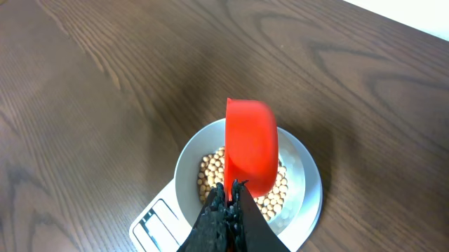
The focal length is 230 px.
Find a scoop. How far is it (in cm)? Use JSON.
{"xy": [250, 143], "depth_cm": 12.4}
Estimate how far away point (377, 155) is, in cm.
26.6
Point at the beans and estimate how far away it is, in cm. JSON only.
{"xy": [210, 174], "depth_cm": 24.7}
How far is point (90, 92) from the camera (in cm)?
40.5
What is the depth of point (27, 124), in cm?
40.7
